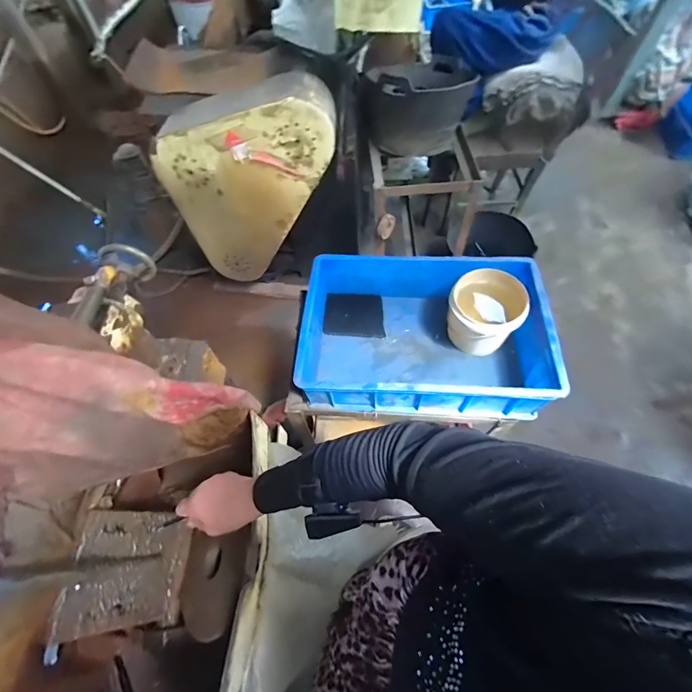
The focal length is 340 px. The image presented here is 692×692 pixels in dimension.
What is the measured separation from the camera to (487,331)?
0.705 metres

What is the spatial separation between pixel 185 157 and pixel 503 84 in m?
1.239

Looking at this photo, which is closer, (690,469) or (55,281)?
(690,469)

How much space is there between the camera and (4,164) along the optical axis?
1.874 meters

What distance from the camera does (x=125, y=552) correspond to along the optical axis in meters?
0.513

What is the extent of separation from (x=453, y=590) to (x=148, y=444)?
0.512 metres

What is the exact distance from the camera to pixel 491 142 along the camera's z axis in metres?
1.487

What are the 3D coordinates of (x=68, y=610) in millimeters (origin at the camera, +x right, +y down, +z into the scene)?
(-359, 343, 437)

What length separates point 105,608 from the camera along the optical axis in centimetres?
46.9

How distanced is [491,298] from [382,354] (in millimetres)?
286

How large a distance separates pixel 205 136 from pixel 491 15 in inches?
44.10

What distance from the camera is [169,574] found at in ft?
1.822

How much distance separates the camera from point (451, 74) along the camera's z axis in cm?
135.0

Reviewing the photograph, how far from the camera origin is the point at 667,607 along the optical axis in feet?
0.422

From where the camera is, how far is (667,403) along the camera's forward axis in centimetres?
144.3

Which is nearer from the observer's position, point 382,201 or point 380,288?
point 380,288

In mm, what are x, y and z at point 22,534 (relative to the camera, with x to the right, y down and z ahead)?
(-382, 222, 398)

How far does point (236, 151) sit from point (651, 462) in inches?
76.02

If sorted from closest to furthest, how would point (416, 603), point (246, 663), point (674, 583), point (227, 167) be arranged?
point (674, 583) → point (416, 603) → point (246, 663) → point (227, 167)

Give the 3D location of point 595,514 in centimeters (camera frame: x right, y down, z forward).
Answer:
(12.3, 8.3, 16.6)

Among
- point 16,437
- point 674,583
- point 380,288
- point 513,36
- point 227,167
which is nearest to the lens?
point 674,583

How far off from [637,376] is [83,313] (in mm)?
1931
